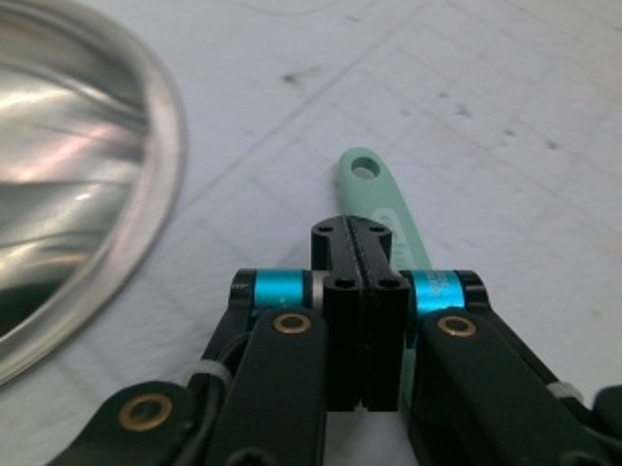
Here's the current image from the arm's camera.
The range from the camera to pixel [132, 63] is 14.2 centimetres.
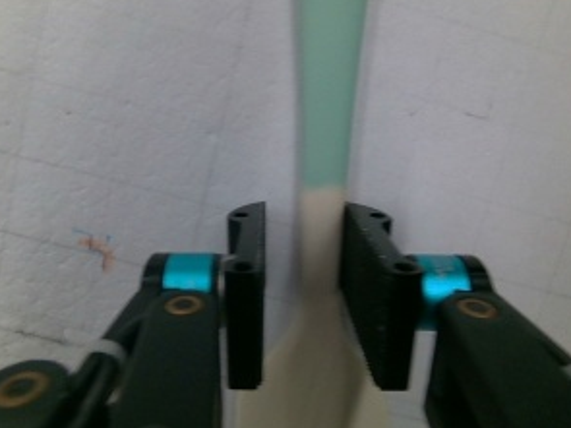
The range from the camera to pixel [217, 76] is 10.3 centimetres.
